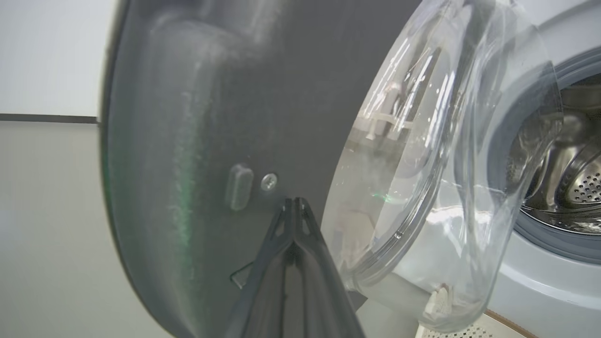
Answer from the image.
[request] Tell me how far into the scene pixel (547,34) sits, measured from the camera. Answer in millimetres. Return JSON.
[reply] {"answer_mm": 285}
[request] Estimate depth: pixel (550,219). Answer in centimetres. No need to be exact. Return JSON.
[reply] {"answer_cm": 37}
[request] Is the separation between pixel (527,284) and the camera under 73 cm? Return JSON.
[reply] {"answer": true}
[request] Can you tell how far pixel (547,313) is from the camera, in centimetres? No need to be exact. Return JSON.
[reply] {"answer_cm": 39}
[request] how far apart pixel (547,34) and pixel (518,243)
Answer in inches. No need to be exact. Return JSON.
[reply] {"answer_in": 13}
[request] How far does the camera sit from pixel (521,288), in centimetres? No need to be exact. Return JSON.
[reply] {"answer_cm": 40}
